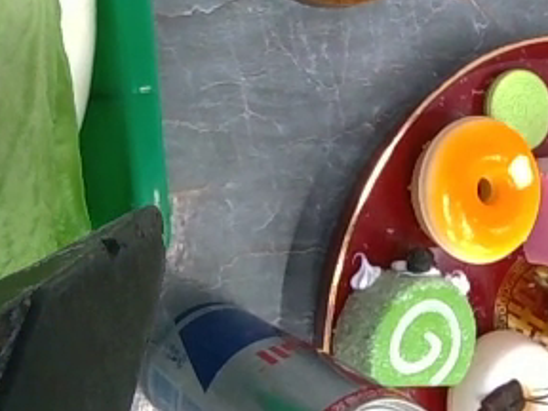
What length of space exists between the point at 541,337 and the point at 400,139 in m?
0.145

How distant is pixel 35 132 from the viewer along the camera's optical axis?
0.570ft

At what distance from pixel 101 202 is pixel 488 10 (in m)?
0.230

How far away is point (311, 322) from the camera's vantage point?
1.152 feet

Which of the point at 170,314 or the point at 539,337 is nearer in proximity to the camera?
the point at 170,314

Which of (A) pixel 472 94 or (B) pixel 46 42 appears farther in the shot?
(A) pixel 472 94

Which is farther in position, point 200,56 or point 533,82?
point 533,82

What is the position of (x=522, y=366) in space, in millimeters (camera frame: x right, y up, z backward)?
(122, -79, -363)

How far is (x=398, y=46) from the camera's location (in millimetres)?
357

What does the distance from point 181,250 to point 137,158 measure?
82 mm

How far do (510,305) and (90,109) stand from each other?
0.813 feet

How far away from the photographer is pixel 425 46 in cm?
36.4

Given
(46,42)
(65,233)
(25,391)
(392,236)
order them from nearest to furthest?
(25,391)
(46,42)
(65,233)
(392,236)

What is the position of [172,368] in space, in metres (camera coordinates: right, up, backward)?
(-0.037, -0.060, -0.294)

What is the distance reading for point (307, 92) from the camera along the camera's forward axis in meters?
0.339

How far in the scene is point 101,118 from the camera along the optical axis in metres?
0.256

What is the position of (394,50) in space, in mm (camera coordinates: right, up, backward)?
(59, 76, -356)

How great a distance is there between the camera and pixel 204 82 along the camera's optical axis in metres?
0.319

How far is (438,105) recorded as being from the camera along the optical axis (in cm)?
36.5

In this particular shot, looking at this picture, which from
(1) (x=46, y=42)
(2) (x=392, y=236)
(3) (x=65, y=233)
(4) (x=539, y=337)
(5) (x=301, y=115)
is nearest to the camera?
(1) (x=46, y=42)

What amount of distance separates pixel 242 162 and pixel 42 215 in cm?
15.7

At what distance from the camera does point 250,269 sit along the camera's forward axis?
1.103 ft

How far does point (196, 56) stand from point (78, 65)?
0.271 feet
